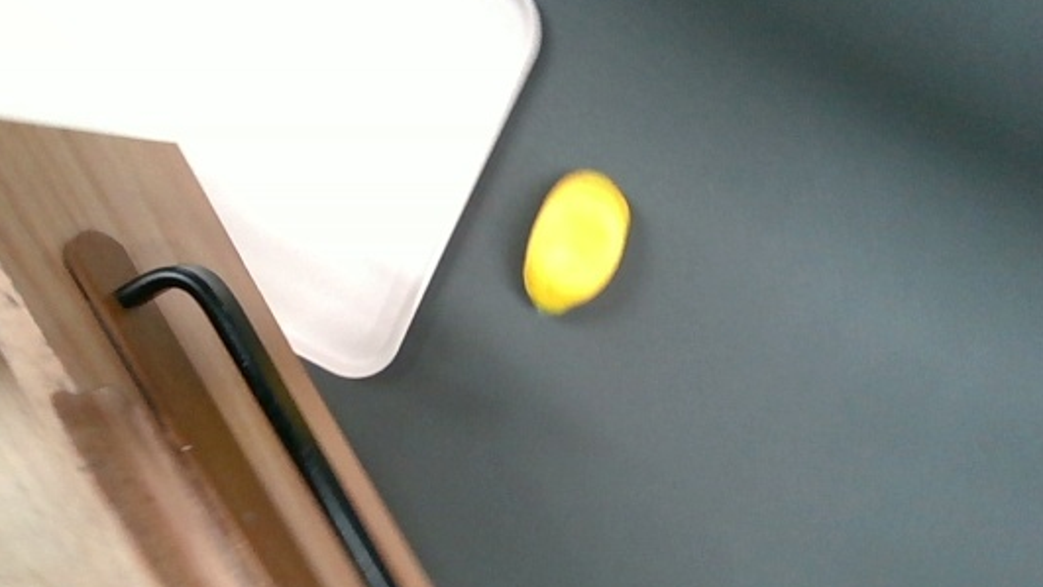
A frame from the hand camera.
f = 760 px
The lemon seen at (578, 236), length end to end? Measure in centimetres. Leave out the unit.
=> 8.5
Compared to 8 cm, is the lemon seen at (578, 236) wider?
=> No
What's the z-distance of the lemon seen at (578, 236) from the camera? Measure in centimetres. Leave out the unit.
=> 43.1
